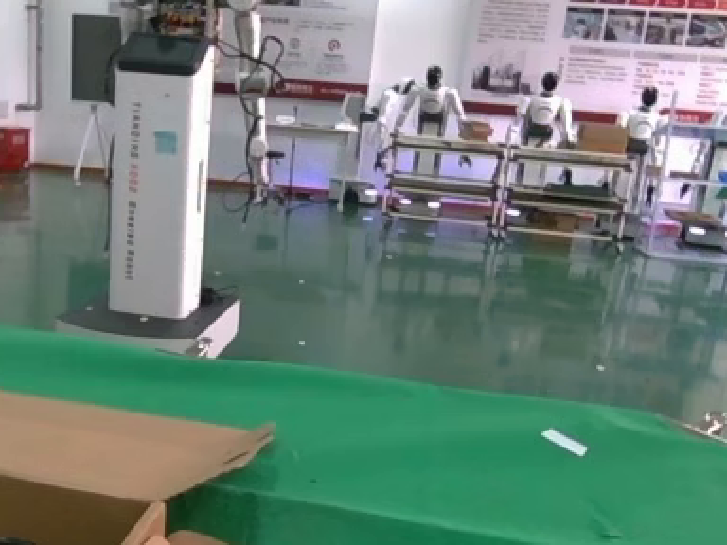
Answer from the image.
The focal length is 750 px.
is pixel (506, 354) behind pixel (125, 394) depth-wise
1) No
2) Yes

2)

Pixel (709, 195): less than 10m from camera?
1) No
2) Yes

2)

How far is pixel (19, 525) from where the picture was taken?
1) 0.430m
2) 0.271m

1)

Of pixel (303, 165) and pixel (301, 398), which has the smaller depth?
1) pixel (301, 398)
2) pixel (303, 165)

1)

From the camera, how far is pixel (186, 479)?
1) 0.246m
2) 1.683m
3) 0.467m
4) 0.887m

3)

